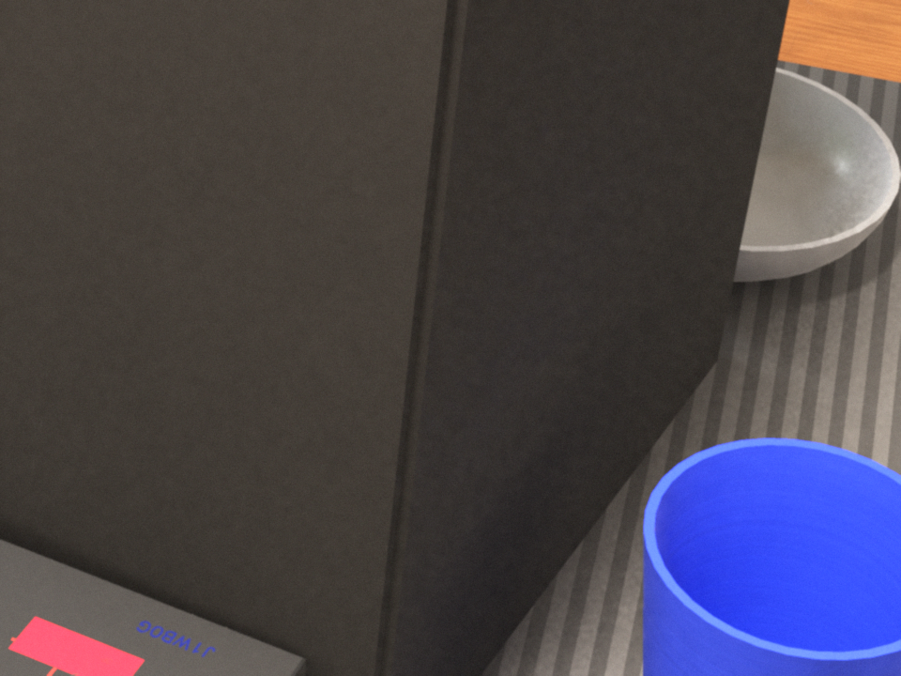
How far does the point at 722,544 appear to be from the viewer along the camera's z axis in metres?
0.796

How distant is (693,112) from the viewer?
0.824 meters

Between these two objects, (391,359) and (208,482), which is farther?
(208,482)

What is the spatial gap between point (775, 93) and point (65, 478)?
0.413 metres

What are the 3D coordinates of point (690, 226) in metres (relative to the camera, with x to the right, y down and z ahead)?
(0.079, -0.037, 0.871)

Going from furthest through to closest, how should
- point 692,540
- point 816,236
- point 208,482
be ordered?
point 816,236
point 692,540
point 208,482

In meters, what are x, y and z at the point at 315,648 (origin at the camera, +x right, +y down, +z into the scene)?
(-0.038, 0.088, 0.755)

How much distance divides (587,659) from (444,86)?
0.275 meters

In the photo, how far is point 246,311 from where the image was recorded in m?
0.697

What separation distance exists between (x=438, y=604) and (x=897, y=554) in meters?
0.136

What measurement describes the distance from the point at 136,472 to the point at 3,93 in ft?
0.392

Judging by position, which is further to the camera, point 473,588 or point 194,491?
point 473,588

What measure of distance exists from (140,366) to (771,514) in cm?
19.9

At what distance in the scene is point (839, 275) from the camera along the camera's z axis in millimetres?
1026

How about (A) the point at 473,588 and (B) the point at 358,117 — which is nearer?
(B) the point at 358,117

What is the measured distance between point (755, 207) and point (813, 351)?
0.281 feet

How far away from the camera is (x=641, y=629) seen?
33.92 inches

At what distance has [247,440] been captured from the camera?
0.723 m

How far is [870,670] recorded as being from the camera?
0.721m

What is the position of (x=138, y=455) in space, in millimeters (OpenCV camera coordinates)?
(-88, 33, 747)

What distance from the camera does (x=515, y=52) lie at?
65.7 cm

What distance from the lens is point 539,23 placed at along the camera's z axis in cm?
66.5

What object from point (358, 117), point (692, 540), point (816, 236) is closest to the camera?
point (358, 117)
